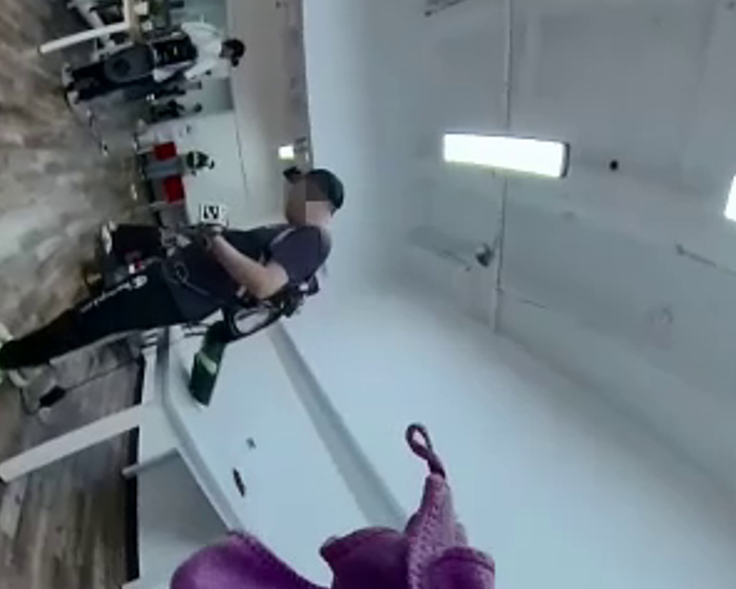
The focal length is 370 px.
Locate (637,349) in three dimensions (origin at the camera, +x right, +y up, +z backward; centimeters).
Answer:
(173.4, -25.9, -205.2)

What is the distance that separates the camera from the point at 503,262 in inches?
124.26

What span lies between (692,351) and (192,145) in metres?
7.801

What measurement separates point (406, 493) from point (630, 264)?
78.67 inches

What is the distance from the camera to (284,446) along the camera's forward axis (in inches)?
89.24

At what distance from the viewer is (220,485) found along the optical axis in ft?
4.572

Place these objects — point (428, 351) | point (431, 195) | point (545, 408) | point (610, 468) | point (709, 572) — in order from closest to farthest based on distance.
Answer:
point (709, 572)
point (610, 468)
point (545, 408)
point (428, 351)
point (431, 195)

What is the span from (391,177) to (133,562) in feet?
13.136

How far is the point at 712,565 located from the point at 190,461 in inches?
92.72

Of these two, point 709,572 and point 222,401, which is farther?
point 222,401

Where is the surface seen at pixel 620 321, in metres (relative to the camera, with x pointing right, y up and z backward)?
(1.660, -0.094, -2.183)

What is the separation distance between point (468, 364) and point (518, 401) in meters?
0.542

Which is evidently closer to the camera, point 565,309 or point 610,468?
point 610,468

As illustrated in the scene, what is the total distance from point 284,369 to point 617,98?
315.6 centimetres

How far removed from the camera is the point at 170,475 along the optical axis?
2.123 m

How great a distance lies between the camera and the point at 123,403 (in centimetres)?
273.2

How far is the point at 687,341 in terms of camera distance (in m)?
1.746

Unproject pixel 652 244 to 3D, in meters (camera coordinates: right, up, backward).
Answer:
(1.707, 0.417, -1.989)

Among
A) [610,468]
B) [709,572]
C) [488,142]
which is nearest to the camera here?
[709,572]

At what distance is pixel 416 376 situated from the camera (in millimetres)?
2613

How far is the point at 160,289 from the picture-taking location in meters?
1.420

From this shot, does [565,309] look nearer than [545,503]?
No

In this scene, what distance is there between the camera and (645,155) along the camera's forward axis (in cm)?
201.0
